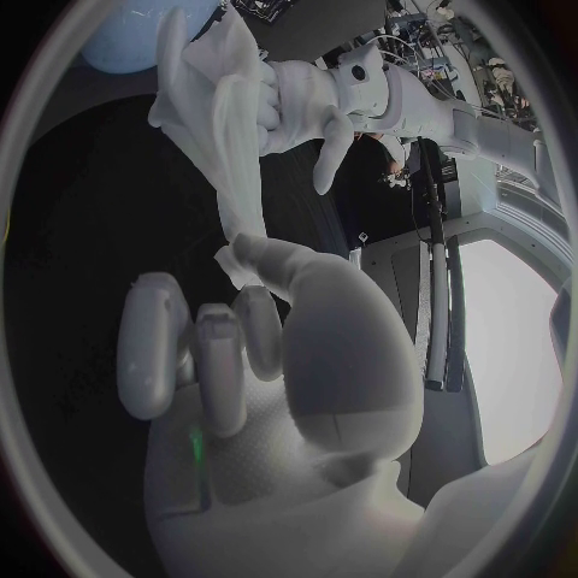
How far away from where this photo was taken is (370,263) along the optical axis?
2.359 metres

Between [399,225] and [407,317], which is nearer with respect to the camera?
[407,317]

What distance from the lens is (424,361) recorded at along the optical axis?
0.300 metres

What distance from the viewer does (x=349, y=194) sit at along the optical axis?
7.992 feet

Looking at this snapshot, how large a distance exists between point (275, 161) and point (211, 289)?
39.34 inches

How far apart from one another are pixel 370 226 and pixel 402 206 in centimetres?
64.9

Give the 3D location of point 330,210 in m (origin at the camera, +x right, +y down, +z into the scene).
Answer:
(0.668, -0.917, 2.204)

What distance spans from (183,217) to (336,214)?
240.0 cm

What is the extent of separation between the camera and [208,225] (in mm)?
615

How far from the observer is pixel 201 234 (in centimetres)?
58.2

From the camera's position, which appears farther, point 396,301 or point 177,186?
point 396,301

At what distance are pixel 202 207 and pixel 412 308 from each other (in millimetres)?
1996

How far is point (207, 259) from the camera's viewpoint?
23.43 inches

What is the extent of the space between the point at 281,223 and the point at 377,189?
82.81 inches

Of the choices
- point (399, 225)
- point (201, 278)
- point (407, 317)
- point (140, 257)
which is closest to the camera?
point (140, 257)

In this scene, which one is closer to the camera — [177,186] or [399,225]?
[177,186]

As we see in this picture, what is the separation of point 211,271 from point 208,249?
7.2cm

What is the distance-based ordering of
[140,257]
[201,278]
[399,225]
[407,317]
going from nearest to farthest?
[140,257], [201,278], [407,317], [399,225]

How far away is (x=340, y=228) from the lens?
2.513 metres

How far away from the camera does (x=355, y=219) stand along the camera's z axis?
2615 millimetres

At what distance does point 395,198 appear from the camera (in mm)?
2132

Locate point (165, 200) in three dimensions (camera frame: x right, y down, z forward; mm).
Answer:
(-426, -253, 455)

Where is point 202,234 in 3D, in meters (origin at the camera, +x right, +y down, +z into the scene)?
(-0.328, -0.175, 0.588)
